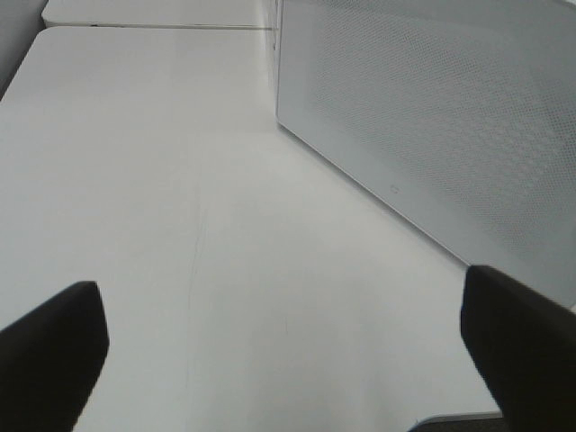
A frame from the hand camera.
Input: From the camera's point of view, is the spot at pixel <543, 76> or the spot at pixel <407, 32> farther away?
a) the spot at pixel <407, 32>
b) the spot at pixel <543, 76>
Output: a)
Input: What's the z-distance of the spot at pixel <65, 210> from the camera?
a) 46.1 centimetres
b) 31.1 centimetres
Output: a)
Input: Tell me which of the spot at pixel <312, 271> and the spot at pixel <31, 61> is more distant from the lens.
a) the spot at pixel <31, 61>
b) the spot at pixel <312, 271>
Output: a)
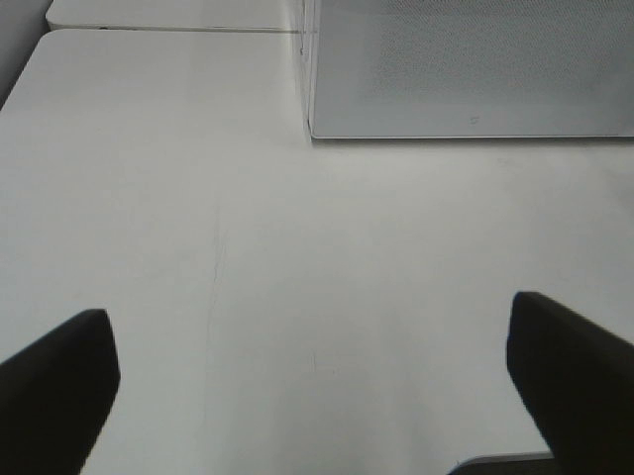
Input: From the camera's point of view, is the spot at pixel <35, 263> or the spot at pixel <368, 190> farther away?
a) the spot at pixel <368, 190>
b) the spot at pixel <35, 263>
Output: a)
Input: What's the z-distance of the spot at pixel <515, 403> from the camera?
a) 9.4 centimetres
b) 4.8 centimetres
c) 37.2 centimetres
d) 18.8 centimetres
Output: c)
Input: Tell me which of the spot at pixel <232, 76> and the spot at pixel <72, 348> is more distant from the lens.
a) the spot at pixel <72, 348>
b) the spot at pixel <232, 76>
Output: b)
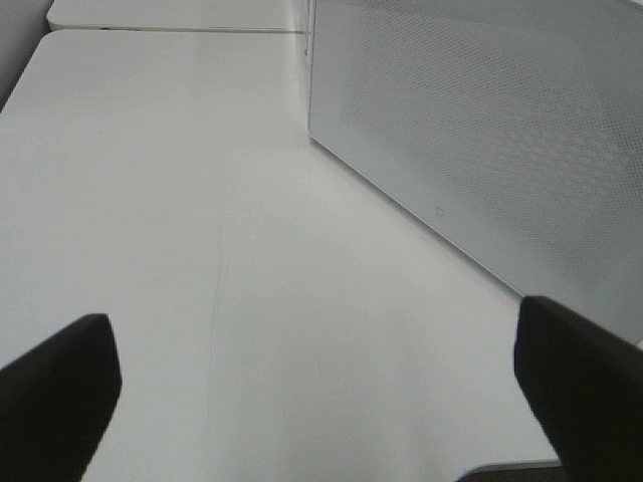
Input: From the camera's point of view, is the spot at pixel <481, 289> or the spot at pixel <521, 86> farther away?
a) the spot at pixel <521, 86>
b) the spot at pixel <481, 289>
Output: b)
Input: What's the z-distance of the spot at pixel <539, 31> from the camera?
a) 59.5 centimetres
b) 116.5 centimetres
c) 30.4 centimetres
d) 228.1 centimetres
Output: c)
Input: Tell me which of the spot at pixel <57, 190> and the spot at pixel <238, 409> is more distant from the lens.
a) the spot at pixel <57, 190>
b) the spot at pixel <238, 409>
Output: a)
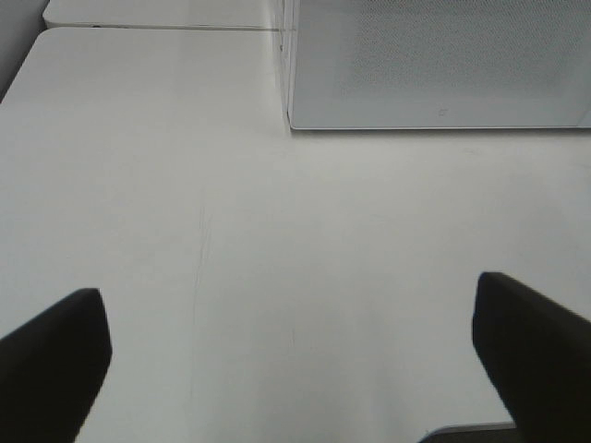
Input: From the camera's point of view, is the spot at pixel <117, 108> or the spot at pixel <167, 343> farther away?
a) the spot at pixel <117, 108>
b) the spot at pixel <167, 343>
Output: a)
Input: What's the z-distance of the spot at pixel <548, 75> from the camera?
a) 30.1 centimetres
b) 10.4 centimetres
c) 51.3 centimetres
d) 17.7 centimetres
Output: c)
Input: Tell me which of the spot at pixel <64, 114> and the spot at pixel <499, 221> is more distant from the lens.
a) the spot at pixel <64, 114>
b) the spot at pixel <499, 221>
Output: a)
